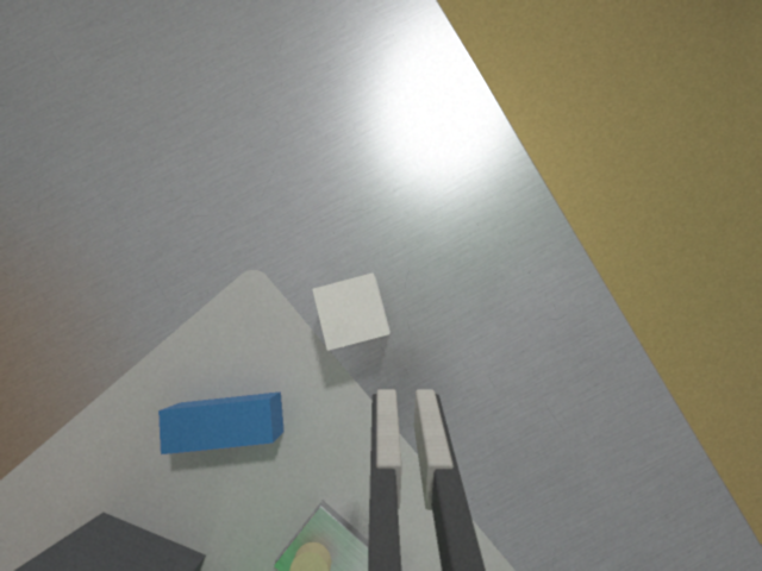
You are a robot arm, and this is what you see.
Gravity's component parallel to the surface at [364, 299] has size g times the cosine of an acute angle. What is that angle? 90 deg
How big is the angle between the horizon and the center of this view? 84 deg
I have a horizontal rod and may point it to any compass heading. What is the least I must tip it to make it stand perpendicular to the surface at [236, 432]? 90 deg
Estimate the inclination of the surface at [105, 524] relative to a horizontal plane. 90 deg
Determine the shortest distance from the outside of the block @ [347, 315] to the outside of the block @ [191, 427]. 5.1 centimetres
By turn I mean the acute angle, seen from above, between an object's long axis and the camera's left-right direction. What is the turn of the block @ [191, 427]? 6 deg
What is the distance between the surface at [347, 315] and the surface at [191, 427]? 12.7 centimetres
